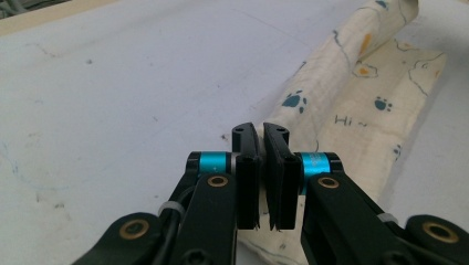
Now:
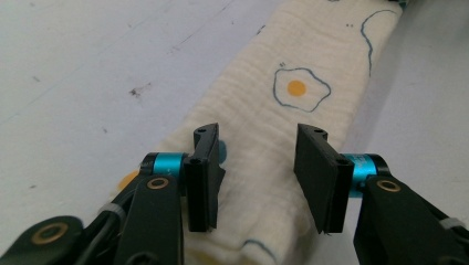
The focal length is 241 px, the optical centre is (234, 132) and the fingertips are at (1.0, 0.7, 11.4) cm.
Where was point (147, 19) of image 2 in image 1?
[231, 82]
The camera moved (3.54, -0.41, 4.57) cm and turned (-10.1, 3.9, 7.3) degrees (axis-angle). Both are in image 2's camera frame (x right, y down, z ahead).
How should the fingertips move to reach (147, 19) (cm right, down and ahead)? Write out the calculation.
Match in image 1: (231, 82)
Lens distortion: small
Corrected for the turn = (231, 82) rotated by (10.1, -3.9, -7.3) degrees = (204, 37)
Shift in x = 204 - 147 = 57 px
Pixels from centre = 204 - 234 = -30 px
Depth = (focal length × move right - pixels from centre × move ahead) / shift = (241 × 3.54 - (-30) × 4.57) / 57 = (853.14 - (-137.1)) / 57 = 990.24 / 57 = 17.4 cm
Right of the camera = (x - centre x) × depth / focal length = (147 - 234) × 17.4 / 241 = -6.3 cm
Down from the camera = (y - centre y) × depth / focal length = (19 - 132) × 17.4 / 241 = -8.2 cm
From the fingertips = (right, down, depth) - fingertips = (-6.3, -8.2, 17.4) - (1.0, 0.7, 11.4) = (-7.3, -8.9, 6.0) cm
If I closed now, would that point be between the fingertips? no
